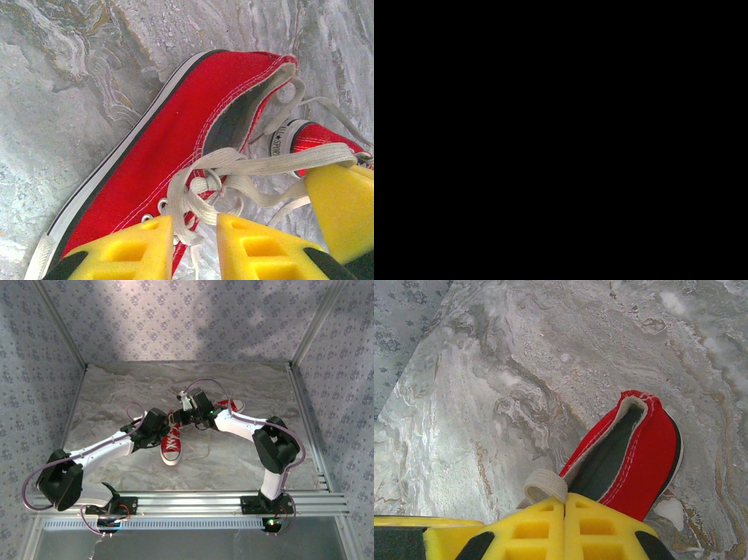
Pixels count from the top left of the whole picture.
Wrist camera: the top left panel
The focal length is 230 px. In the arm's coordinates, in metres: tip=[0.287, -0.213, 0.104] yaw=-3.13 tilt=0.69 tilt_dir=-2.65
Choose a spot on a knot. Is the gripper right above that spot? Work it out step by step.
Knot: at (206, 184)
Where the gripper would land: (155, 199)
Gap right in the picture ≈ 0.023 m
Gap up in the picture ≈ 0.008 m
Picture right, in the arm's axes = (cos(yaw), sin(yaw)) = (cos(-3.13), sin(-3.13)) = (-1.000, -0.012)
Picture up, in the arm's axes = (-sin(yaw), cos(yaw)) = (0.012, -1.000)
Move = gap right × picture right + gap up × picture up = 0.023 × (-1.000, -0.012) + 0.008 × (0.012, -1.000) = (-0.023, -0.008) m
Target = tip + move = (0.287, -0.213) + (-0.023, -0.008) = (0.264, -0.221) m
Distance to move = √((-0.023)² + (-0.008)²) = 0.024 m
Lined up (within 0.02 m)? 0.024 ≥ 0.02, so no
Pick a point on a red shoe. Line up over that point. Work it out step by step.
Red shoe: at (170, 134)
Where the gripper would land: (155, 199)
Gap right in the picture ≈ 0.018 m
Gap up in the picture ≈ 0.032 m
Picture right, in the arm's axes = (cos(yaw), sin(yaw)) = (cos(-3.13), sin(-3.13)) = (-1.000, -0.012)
Picture up, in the arm's axes = (-sin(yaw), cos(yaw)) = (0.012, -1.000)
Move = gap right × picture right + gap up × picture up = 0.018 × (-1.000, -0.012) + 0.032 × (0.012, -1.000) = (-0.018, -0.032) m
Target = tip + move = (0.287, -0.213) + (-0.018, -0.032) = (0.269, -0.245) m
Distance to move = √((-0.018)² + (-0.032)²) = 0.037 m
Lined up before moving (within 0.02 m)? 0.037 ≥ 0.02, so no
